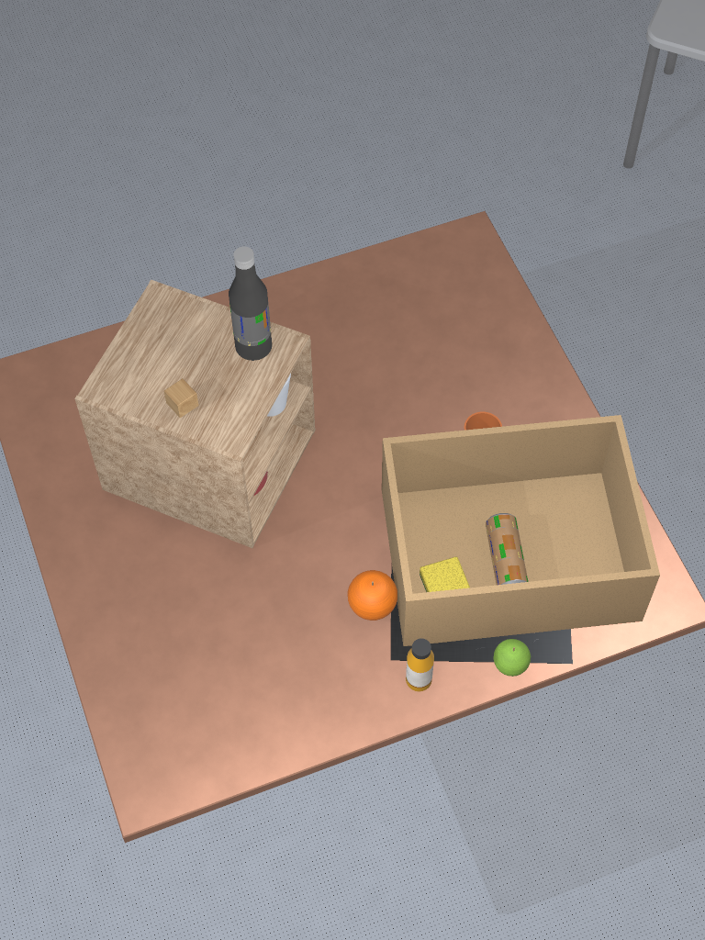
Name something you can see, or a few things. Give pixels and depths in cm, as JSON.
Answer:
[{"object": "can", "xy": [506, 549], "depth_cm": 244.4}]

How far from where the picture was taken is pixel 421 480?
8.309 ft

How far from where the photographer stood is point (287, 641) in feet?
7.949

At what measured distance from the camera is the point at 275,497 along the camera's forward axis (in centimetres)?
255.5

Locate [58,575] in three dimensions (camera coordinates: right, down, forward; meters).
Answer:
(-0.499, 0.178, 2.488)

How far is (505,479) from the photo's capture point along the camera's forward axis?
2.562 metres

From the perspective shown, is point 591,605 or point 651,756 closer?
point 591,605

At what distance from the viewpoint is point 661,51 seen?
4188 millimetres

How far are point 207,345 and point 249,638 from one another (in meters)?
0.487

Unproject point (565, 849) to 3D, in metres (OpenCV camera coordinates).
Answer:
(0.436, 0.779, 3.012)

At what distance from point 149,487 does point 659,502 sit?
142.3cm

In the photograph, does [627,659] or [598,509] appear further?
[627,659]

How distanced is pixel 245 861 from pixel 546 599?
1.047 m

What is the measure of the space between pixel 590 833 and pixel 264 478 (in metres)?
1.086

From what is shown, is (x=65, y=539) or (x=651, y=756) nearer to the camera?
(x=65, y=539)

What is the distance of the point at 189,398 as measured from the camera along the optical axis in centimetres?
228.5

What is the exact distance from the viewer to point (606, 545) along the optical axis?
2506 millimetres

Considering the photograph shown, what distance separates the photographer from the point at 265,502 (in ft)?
8.367
